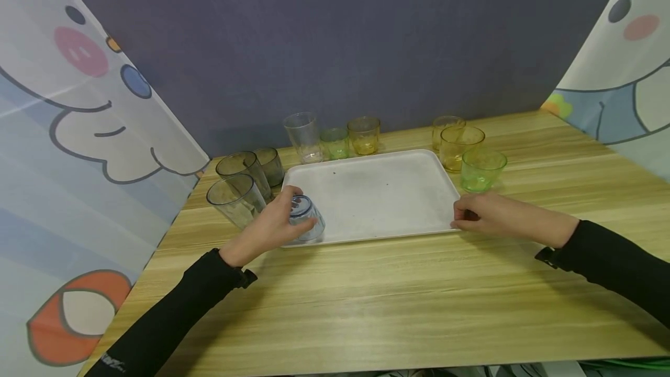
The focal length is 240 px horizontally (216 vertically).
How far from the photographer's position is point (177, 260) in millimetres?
477

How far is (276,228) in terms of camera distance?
36.5cm

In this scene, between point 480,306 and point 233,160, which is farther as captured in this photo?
point 233,160

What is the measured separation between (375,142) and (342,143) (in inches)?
3.36

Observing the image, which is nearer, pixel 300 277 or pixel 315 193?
pixel 300 277

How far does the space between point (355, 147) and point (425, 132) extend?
0.695ft

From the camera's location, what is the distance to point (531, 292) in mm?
330

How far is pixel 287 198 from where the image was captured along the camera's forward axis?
1.296ft

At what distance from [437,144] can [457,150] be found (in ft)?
0.25

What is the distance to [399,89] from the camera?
23.43 inches

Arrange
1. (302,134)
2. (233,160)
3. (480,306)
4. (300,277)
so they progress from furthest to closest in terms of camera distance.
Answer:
(302,134)
(233,160)
(300,277)
(480,306)

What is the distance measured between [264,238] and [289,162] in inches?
14.09

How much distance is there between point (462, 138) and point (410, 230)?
0.28m

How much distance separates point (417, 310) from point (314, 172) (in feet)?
1.31

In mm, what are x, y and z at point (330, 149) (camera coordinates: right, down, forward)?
(-17, -112, 620)

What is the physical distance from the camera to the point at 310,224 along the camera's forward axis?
40.4cm

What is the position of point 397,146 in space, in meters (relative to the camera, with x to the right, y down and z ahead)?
(0.166, -0.126, 0.645)

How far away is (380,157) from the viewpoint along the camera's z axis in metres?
0.60

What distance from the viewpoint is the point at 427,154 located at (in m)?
0.58

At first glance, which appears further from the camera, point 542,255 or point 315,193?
point 315,193

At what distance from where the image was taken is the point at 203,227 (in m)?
0.54

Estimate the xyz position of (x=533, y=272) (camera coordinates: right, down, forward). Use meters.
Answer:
(0.291, 0.138, 0.351)

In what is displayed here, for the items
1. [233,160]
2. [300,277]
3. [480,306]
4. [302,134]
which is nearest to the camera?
[480,306]
